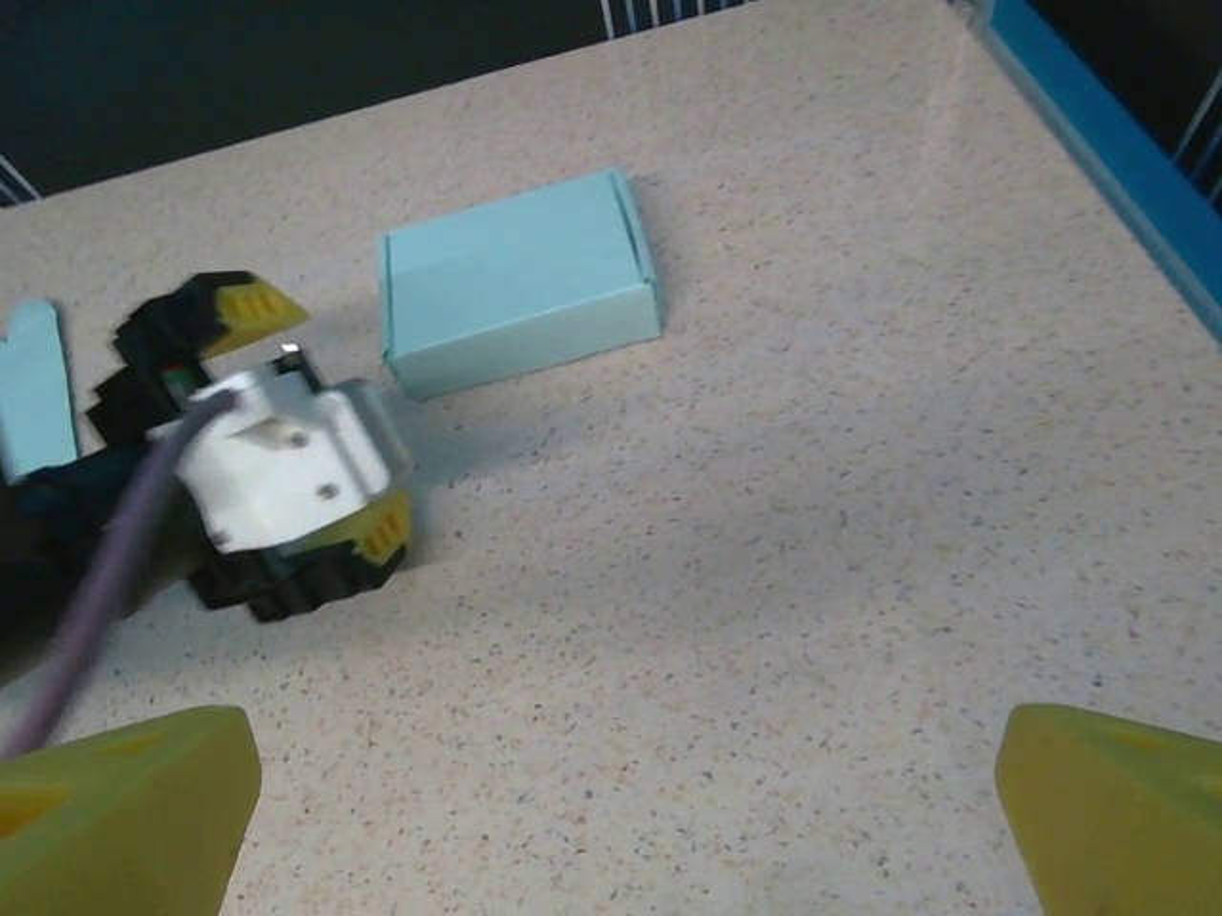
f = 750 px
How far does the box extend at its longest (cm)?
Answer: 15
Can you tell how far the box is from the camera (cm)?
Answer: 41
